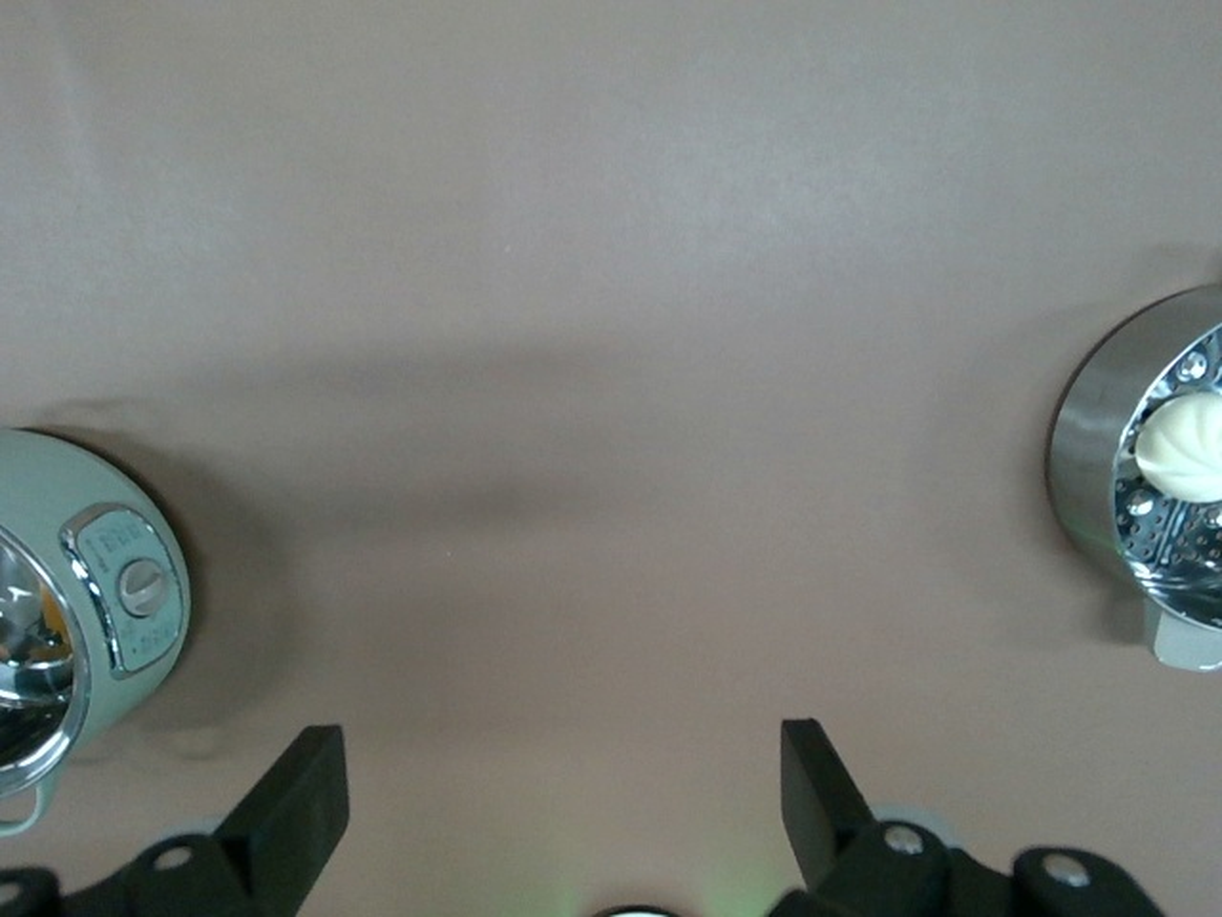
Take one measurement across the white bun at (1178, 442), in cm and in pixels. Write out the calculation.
True size ≈ 7.3 cm
Edges: (1178, 398), (1178, 499)
Size in pixels = 499 − 398 = 101 px
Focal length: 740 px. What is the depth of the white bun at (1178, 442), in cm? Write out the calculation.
Distance from the camera = focal length × true size ÷ size in pixels = 740 × 7.3 ÷ 101 = 53.5 cm
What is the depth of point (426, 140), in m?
0.511
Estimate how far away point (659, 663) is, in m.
0.611
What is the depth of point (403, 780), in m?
0.649
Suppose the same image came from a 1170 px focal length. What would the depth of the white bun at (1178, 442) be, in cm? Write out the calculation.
Distance from the camera = focal length × true size ÷ size in pixels = 1170 × 7.3 ÷ 101 = 84.6 cm
